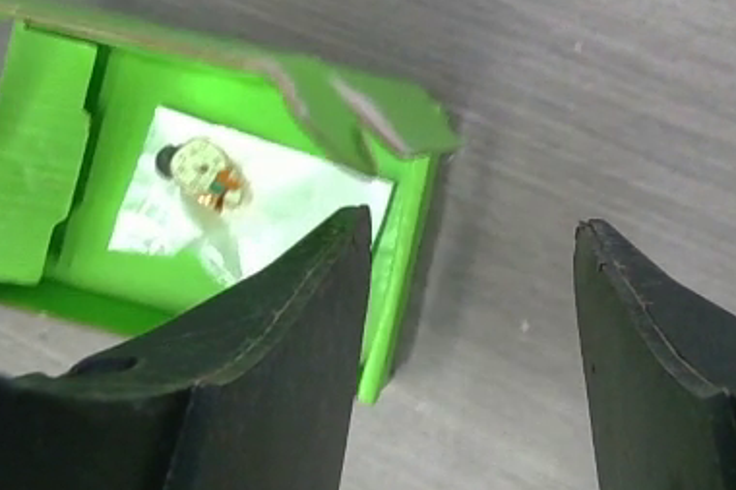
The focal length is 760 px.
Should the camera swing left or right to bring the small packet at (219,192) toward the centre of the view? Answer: Left
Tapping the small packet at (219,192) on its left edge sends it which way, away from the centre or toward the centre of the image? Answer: Toward the centre
